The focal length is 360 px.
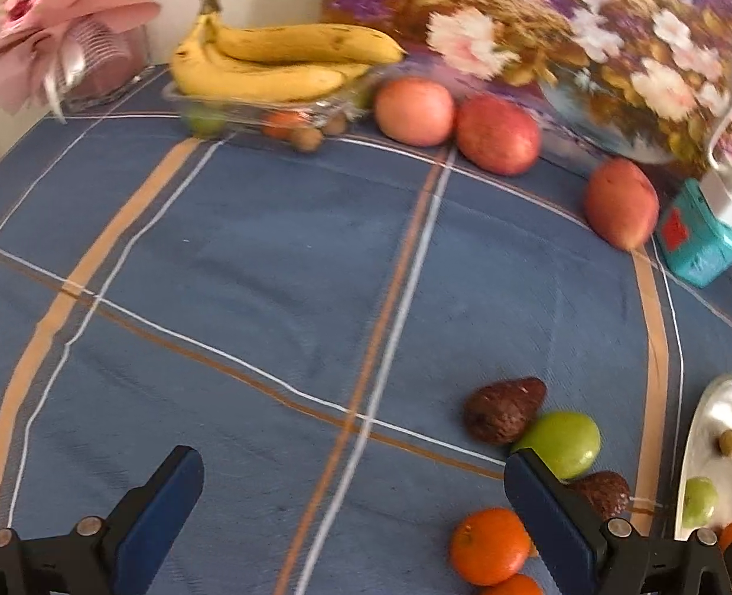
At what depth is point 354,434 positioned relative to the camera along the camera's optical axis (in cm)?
17.3

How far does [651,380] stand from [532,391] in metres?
0.123

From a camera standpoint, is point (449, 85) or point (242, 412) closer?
point (242, 412)

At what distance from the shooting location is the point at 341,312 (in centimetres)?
20.8

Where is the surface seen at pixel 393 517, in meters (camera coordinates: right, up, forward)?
(0.015, -0.106, 0.152)

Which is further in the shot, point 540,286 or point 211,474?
point 540,286

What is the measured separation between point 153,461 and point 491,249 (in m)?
0.248

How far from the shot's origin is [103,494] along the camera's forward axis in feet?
0.447

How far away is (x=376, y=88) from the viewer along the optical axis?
10.94 inches

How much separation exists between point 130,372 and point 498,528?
210 millimetres

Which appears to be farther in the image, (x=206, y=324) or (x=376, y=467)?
(x=206, y=324)

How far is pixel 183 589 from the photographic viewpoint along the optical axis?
118 millimetres

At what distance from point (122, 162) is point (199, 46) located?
0.132 meters

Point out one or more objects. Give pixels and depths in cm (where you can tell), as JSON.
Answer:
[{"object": "blue plaid tablecloth", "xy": [256, 281], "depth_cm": 21.4}, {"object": "teal box", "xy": [699, 246]}, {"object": "floral painting", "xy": [581, 15]}, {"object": "pink bouquet", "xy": [61, 15]}, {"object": "cloth", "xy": [615, 394], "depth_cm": 19.3}]

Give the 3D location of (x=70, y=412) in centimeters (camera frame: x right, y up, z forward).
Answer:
(-17.8, -6.3, 15.6)

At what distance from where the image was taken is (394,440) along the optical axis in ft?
0.567

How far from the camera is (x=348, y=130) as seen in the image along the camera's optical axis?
0.994 ft

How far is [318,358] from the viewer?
0.631 feet
